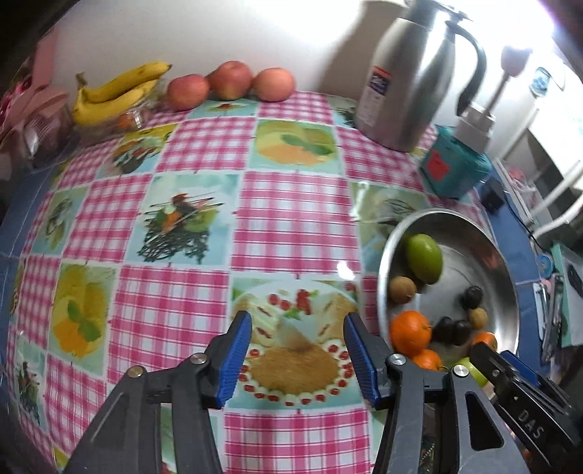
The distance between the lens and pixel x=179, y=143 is 26 cm.
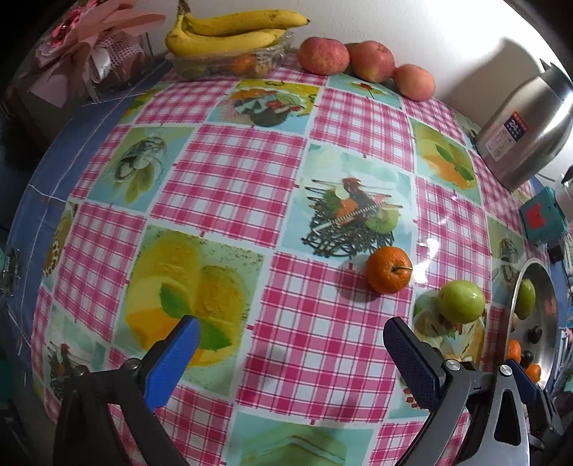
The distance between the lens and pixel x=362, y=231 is 18 cm.
